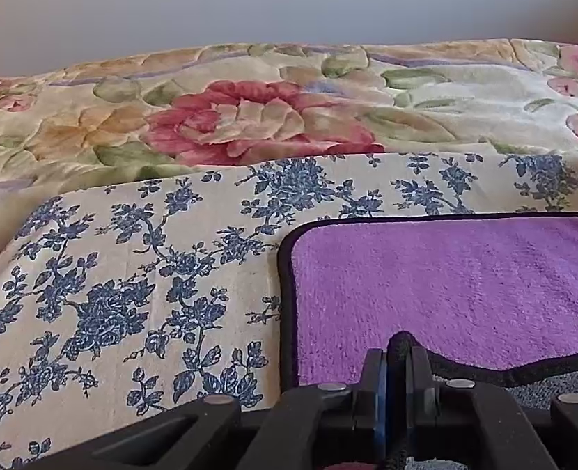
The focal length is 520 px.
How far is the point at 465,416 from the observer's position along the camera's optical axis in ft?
0.298

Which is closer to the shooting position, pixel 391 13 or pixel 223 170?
pixel 223 170

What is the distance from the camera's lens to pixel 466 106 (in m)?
0.607

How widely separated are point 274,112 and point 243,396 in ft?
1.380

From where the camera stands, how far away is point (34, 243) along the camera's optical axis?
1.107 ft

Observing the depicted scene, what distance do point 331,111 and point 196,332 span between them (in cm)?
38.4

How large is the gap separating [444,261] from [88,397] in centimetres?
21.2

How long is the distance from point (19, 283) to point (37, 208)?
10.3 centimetres

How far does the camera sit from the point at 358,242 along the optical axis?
32.0 centimetres

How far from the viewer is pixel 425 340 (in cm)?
24.3

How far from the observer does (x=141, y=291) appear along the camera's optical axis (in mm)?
292

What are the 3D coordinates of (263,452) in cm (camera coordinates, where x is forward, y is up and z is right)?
(7.6, -3.4, -0.5)

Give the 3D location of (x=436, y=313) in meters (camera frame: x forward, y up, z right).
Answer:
(0.259, -0.041, 0.075)

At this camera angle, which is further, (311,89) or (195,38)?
(195,38)

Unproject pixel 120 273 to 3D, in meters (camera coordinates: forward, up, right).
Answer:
(0.308, -0.023, -0.105)

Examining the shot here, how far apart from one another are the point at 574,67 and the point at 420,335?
70.9 cm

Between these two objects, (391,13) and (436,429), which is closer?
(436,429)

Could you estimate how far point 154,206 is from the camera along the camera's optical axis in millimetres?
379

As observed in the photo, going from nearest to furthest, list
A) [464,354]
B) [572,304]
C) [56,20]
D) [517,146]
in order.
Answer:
[464,354]
[572,304]
[517,146]
[56,20]

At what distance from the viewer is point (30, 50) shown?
54.99 inches

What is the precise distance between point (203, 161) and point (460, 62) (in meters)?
0.446

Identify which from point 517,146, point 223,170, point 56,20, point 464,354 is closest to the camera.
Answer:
point 464,354

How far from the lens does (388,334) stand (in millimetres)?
249
